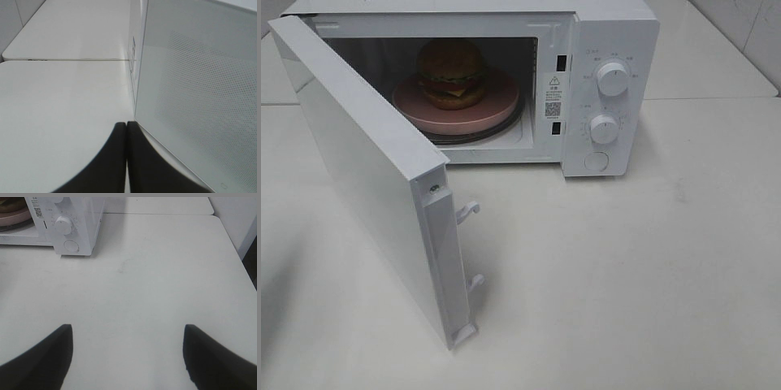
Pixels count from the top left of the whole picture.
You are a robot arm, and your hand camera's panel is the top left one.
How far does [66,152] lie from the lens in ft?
1.081

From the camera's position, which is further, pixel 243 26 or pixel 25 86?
pixel 25 86

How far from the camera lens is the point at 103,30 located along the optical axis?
2.307 feet

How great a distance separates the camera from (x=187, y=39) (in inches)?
8.70

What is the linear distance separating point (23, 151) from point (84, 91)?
17.0 cm

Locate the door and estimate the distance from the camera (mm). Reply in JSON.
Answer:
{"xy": [192, 100], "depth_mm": 248}

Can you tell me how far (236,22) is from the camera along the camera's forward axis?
0.176m

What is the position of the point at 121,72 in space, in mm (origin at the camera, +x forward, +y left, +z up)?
(516, 15, 41)

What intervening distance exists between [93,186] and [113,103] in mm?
364

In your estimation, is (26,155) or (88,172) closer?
(88,172)

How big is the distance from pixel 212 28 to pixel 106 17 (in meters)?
0.663

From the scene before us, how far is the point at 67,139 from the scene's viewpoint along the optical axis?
350 millimetres

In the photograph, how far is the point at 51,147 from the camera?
336 mm

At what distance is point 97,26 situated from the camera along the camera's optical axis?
725 mm

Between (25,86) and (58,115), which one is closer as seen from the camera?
(58,115)

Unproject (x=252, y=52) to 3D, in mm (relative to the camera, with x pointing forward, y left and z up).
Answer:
(175, -109, 31)

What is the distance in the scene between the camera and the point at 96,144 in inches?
13.52

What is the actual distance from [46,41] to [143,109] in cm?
43.3
